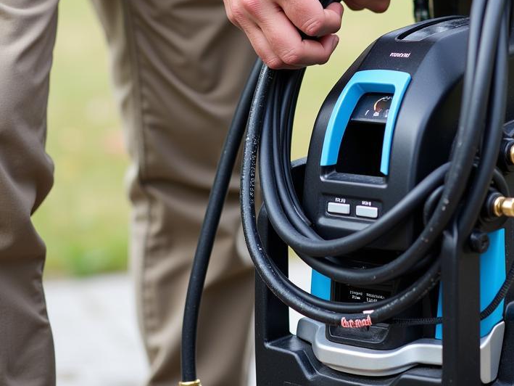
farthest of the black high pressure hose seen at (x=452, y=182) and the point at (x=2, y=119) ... the point at (x=2, y=119)
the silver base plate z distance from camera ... 5.2 ft
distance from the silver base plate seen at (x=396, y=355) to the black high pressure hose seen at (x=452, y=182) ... 0.7 ft
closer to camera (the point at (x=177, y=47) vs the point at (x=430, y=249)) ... the point at (x=430, y=249)
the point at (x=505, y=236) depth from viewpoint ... 5.3 ft
